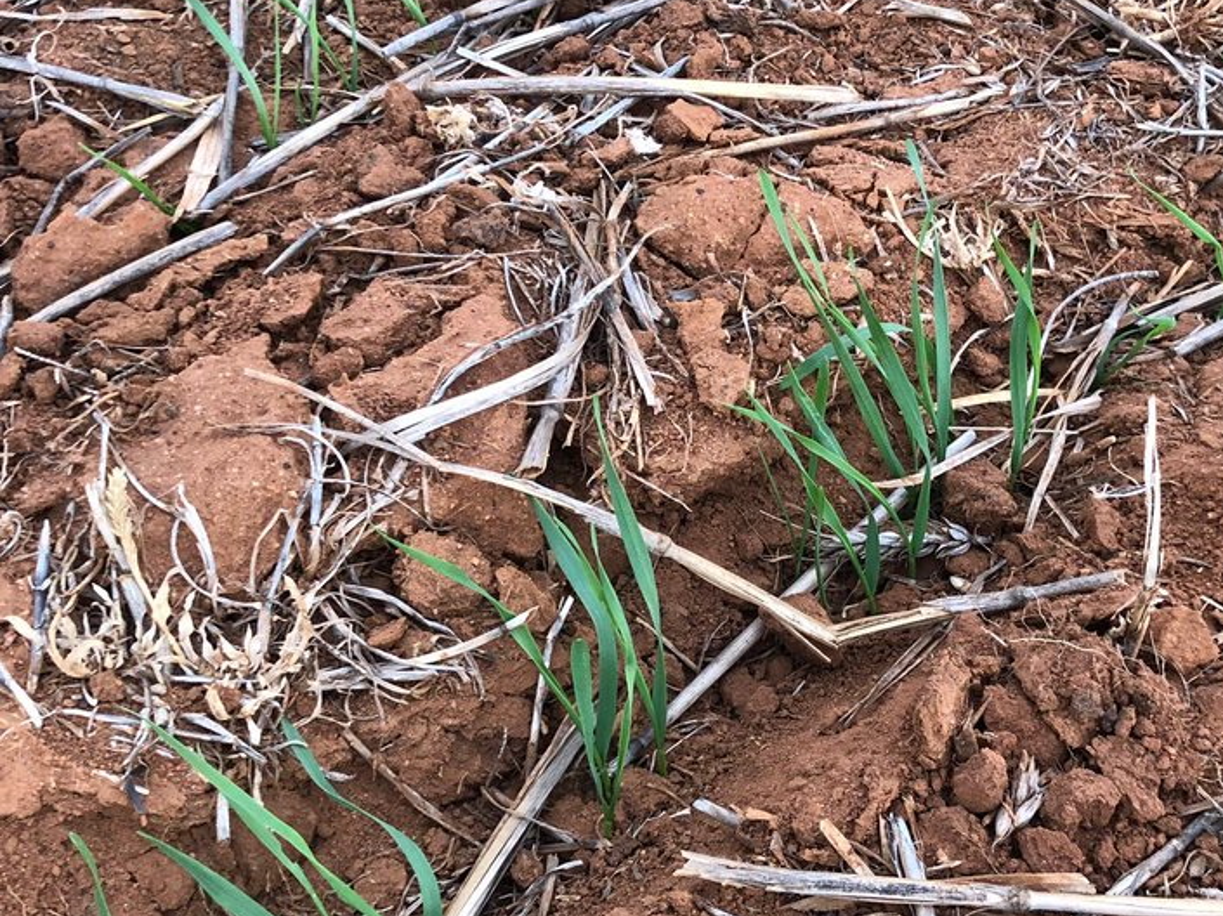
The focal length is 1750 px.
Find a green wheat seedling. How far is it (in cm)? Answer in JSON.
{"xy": [875, 396], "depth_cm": 66.5}
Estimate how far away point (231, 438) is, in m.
0.612
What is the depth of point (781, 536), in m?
0.656
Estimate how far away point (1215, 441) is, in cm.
63.3
